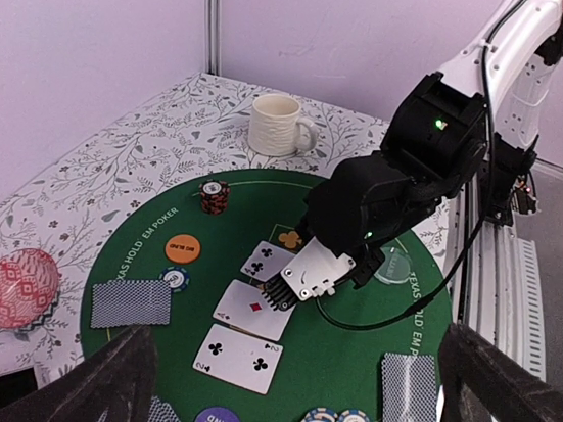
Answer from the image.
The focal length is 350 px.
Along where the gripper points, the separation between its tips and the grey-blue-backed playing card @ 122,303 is 198 millimeters.
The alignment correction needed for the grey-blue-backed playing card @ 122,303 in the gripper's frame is 213 millimeters left and 215 millimeters down.
